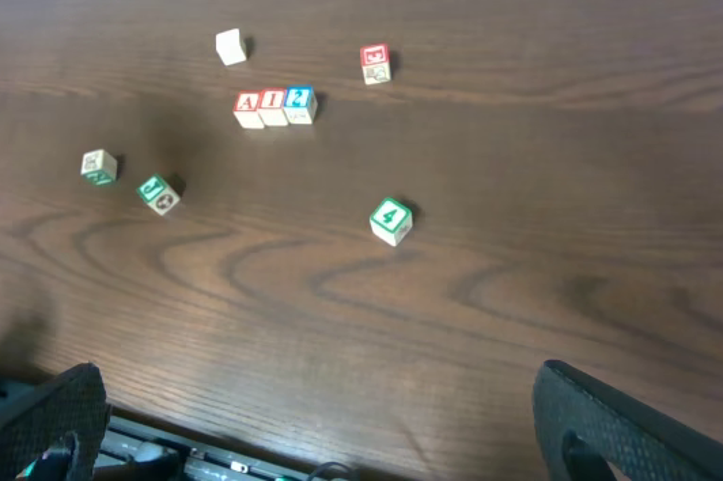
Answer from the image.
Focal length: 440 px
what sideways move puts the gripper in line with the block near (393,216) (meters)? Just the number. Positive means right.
0.074

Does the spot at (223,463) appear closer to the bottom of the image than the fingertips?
yes

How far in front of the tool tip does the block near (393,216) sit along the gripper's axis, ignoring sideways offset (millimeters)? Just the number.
312

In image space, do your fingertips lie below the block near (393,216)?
yes

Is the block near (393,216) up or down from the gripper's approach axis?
down

